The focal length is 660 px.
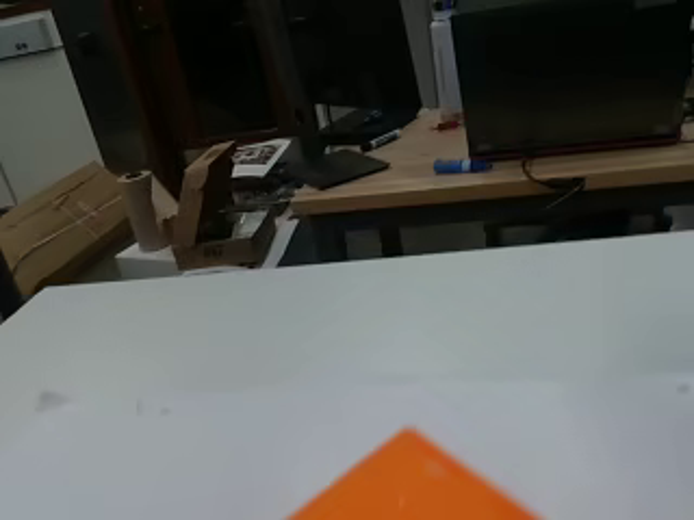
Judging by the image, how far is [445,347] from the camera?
0.536m

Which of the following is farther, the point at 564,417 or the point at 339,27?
the point at 339,27

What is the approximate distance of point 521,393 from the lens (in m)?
0.471

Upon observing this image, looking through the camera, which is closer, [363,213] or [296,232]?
[363,213]

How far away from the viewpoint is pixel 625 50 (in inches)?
43.90

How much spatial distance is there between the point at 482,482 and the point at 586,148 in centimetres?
95.3

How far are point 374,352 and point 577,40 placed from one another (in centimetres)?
81.4

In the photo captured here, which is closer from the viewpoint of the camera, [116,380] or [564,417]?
[564,417]

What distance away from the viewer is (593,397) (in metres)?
0.454

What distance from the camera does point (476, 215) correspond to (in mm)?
1228

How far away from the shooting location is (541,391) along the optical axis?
1.540 ft

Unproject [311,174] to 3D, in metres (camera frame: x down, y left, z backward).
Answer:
(-0.184, 0.083, -1.406)

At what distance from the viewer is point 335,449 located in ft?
1.486

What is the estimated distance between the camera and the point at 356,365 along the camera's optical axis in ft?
1.764

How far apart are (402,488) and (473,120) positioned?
94.7cm

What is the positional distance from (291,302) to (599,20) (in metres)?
0.786

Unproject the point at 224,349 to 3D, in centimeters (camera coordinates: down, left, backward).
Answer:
(8.2, 11.4, -59.8)

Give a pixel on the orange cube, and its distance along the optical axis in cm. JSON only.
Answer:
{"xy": [408, 484], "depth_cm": 39.5}
